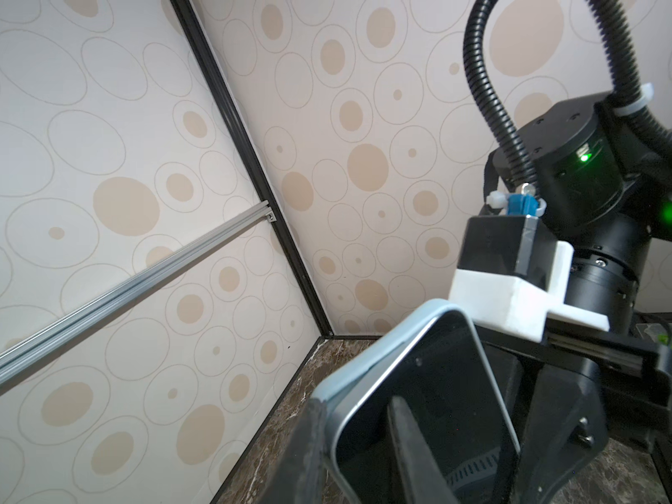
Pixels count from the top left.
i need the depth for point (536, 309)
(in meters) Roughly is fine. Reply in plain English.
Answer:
The camera is 0.10 meters from point (536, 309).
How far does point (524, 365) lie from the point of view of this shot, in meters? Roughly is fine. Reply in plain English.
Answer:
Roughly 0.16 meters from the viewpoint.
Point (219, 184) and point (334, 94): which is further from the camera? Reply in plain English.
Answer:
point (219, 184)
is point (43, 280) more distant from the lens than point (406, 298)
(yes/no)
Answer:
no
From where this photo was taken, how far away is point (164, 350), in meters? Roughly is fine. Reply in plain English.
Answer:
Around 0.59 meters.
